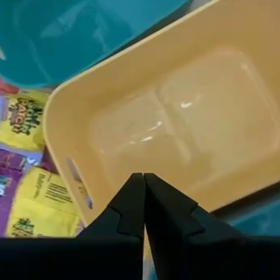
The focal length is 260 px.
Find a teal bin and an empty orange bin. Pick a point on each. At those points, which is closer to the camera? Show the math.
Teal bin: pixel (68, 29), depth ≈ 27.8 cm
Empty orange bin: pixel (212, 119), depth ≈ 25.2 cm
Compare the depths: 25.2 < 27.8
Answer: empty orange bin
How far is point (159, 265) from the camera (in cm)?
7.8
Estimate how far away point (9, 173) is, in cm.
27.1
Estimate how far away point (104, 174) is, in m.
0.261
